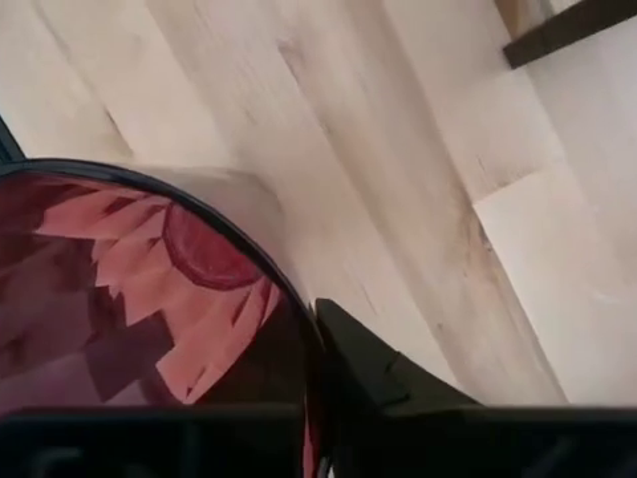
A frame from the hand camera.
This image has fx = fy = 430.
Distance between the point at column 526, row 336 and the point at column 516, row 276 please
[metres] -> Around 0.033 metres.
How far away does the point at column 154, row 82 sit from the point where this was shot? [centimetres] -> 21.0 centimetres from the camera.
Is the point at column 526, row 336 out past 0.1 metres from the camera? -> yes
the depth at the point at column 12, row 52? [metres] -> That's 0.208 metres.
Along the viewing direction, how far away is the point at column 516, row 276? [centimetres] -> That's 22.6 centimetres.
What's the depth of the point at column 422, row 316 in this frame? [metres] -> Its depth is about 0.233 metres.
